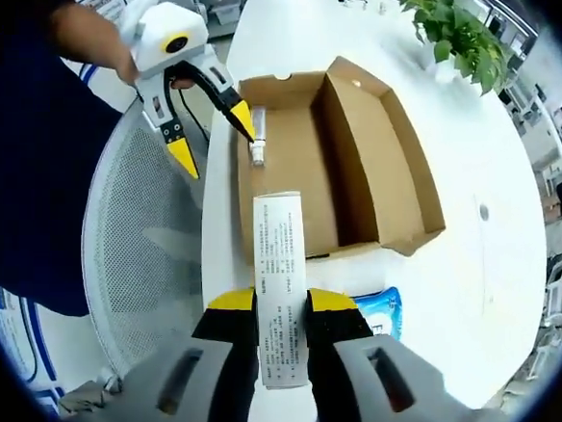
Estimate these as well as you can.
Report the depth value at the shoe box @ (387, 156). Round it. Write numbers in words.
twenty-eight centimetres

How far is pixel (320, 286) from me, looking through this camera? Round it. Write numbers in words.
twenty-nine centimetres

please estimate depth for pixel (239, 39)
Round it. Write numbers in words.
forty-seven centimetres

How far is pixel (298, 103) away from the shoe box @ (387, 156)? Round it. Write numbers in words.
twenty centimetres

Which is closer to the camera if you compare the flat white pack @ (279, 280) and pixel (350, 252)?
the flat white pack @ (279, 280)

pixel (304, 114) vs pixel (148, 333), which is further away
pixel (304, 114)

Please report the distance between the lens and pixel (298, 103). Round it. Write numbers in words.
thirty-five centimetres

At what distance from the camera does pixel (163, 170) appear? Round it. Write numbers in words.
thirty centimetres

